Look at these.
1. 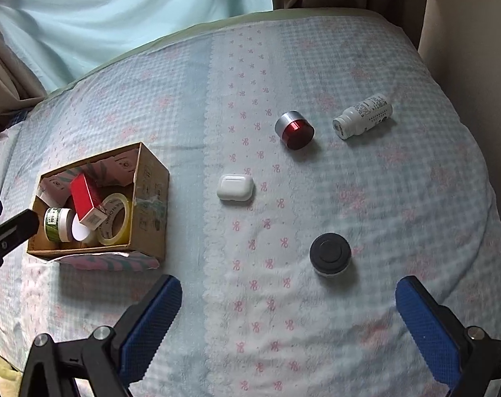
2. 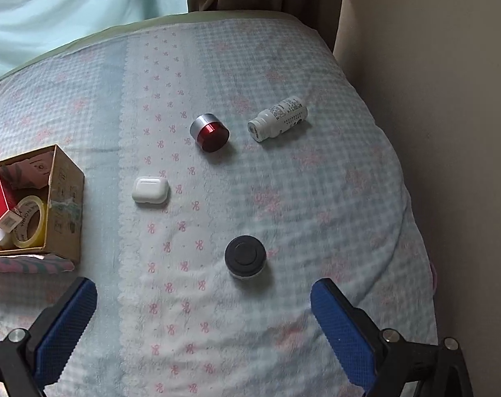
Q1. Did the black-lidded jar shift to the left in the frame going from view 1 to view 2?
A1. yes

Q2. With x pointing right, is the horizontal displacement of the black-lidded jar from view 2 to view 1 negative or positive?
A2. positive

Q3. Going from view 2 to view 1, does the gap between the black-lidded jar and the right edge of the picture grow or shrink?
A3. shrink

